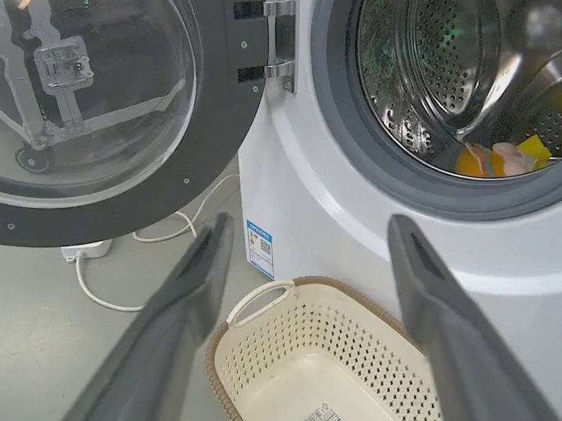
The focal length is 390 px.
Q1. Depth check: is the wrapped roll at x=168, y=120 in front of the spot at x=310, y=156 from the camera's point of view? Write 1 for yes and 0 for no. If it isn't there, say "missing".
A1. missing

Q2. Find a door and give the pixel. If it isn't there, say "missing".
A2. x=225, y=79

